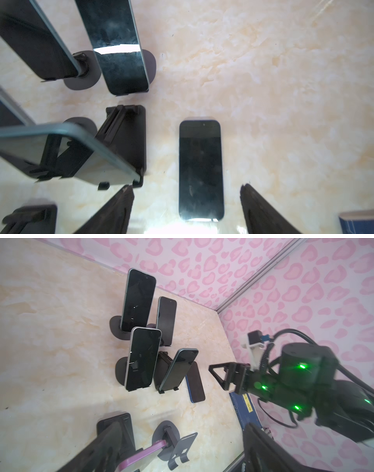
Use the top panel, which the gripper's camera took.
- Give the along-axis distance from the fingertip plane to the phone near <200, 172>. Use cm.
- Around 9.1 cm
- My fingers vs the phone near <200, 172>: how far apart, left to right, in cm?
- 2.5 cm right
